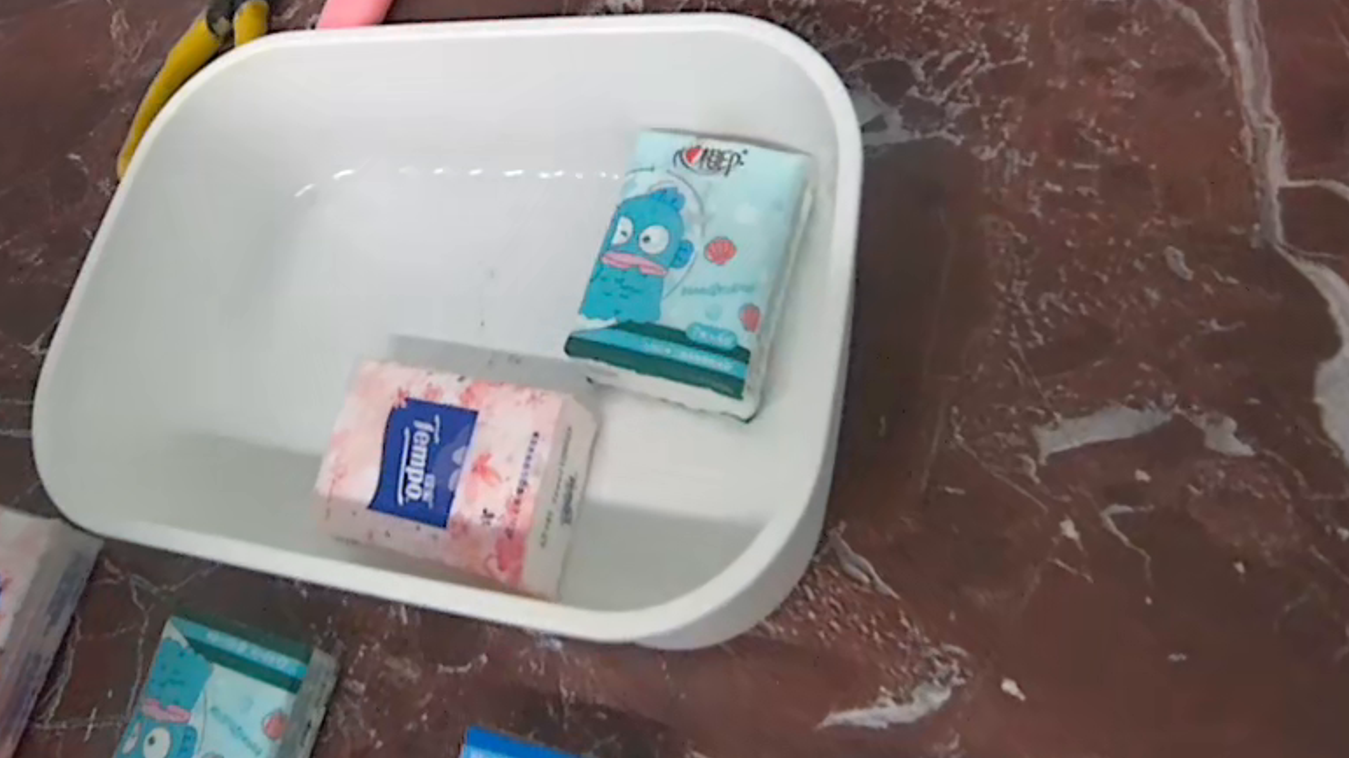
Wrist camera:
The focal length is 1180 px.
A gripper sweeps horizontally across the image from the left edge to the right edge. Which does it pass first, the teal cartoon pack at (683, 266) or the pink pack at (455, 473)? The pink pack
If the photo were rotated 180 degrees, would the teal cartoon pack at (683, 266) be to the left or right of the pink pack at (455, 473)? Left
